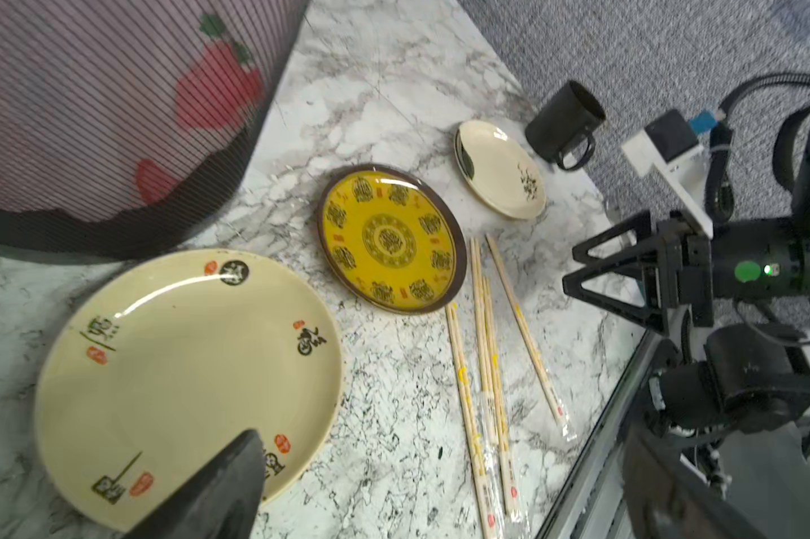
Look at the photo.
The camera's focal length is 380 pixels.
Q1. sideways offset the cream plate at (498, 168) vs gripper
A1. 3 inches right.

Q2. sideways offset the yellow plate at (196, 354) vs gripper
A2. 6 inches left.

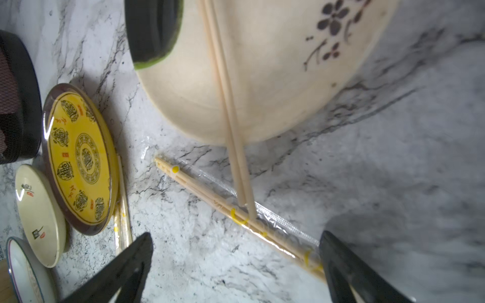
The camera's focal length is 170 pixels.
Q3. sideways offset the small cream plate at (43, 220) vs gripper
A3. 13 inches left.

